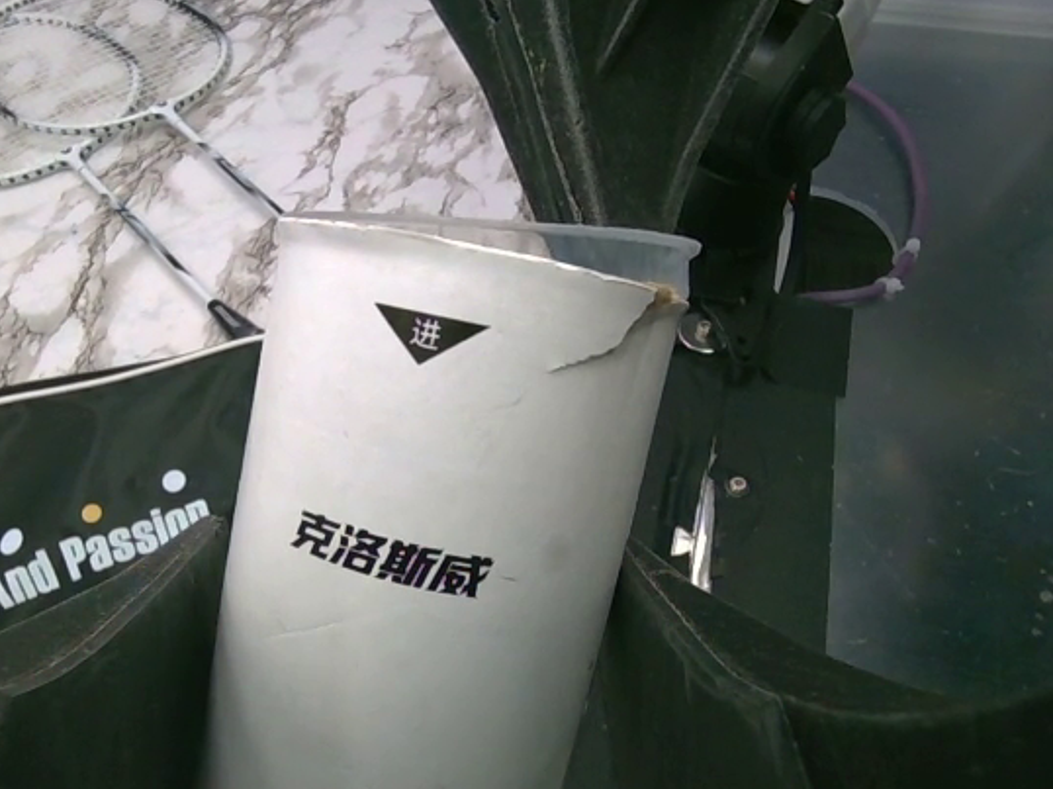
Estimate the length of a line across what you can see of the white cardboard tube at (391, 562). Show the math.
Physical size ≈ 5.4 cm
Opposite edges: (231, 538), (608, 596)
Size in the image = √((608 − 231)² + (596 − 538)²) = 381 px
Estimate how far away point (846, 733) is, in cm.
5.7
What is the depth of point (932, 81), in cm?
55.0
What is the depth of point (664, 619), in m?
0.102
